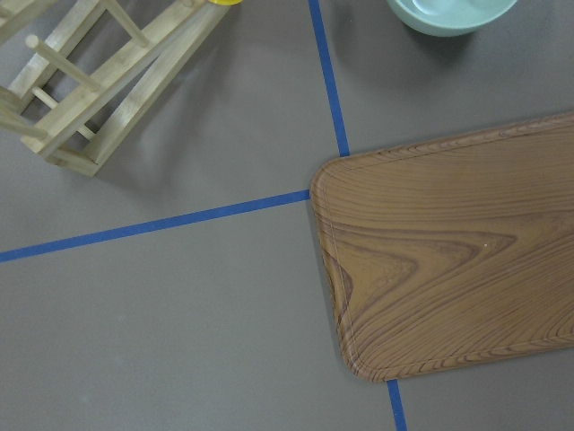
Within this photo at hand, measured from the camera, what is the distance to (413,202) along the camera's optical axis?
1.293ft

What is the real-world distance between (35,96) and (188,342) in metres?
0.297

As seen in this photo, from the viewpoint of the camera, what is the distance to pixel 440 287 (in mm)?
390

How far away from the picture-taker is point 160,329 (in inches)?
16.25

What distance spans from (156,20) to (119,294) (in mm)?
260

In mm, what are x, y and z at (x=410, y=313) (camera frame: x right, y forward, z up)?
(115, 391, -90)

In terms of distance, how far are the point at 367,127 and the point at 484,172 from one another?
0.118 m

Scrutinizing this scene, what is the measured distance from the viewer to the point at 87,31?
422 mm

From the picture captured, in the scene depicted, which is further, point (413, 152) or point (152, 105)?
point (152, 105)

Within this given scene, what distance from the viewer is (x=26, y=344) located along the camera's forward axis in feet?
1.376

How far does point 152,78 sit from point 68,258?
198 millimetres

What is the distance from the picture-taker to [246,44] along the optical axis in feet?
1.380

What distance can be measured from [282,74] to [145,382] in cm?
33.4

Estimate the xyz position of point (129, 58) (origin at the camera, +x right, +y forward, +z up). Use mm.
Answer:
(-133, 351, 134)

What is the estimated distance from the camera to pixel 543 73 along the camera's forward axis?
406 mm

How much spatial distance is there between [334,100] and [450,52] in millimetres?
124

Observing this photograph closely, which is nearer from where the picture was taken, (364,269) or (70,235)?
(364,269)

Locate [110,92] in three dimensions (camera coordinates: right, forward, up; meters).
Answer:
(-0.148, 0.350, 0.105)

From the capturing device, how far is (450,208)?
392 mm

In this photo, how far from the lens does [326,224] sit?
1.304ft

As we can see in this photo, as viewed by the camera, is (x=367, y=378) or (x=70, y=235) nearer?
(x=367, y=378)
